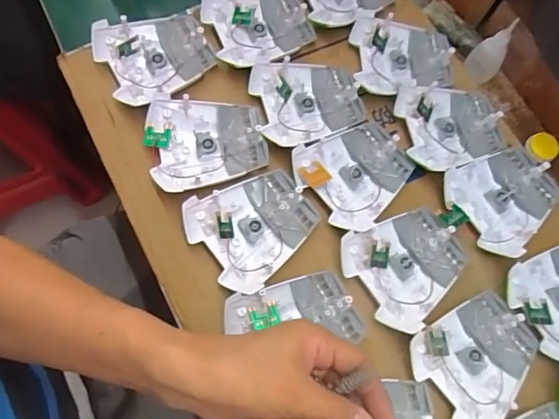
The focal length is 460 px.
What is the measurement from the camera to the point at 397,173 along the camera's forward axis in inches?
18.02

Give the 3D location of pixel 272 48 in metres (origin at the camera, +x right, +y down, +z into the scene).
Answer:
(-0.007, -0.169, 0.489)

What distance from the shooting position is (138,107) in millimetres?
453

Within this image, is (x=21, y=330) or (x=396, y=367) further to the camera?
(x=396, y=367)

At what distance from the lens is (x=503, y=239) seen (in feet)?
1.438

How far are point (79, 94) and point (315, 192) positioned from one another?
257 millimetres

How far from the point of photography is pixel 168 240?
0.432 m

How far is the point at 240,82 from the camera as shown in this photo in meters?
0.476

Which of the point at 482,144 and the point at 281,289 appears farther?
the point at 482,144

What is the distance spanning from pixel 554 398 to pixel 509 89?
327 millimetres

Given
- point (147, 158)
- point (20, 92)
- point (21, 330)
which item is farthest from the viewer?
point (20, 92)

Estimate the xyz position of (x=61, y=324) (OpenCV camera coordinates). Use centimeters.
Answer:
(-14.7, 7.8, 32.0)

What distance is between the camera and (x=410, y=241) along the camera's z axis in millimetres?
439

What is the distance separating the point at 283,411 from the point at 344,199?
21.7 centimetres

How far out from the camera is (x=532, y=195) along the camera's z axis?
0.460 metres

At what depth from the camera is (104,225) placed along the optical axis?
58.1 centimetres

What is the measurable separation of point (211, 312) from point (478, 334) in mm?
242

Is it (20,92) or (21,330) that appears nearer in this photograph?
(21,330)

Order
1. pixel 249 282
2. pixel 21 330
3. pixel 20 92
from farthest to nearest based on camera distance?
pixel 20 92, pixel 249 282, pixel 21 330

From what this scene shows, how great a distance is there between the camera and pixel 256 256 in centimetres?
42.8

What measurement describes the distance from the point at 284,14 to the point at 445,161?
23.1 centimetres

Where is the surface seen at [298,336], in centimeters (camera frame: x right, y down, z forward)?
(1.3, 8.6, 31.3)

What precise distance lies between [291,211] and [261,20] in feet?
0.705
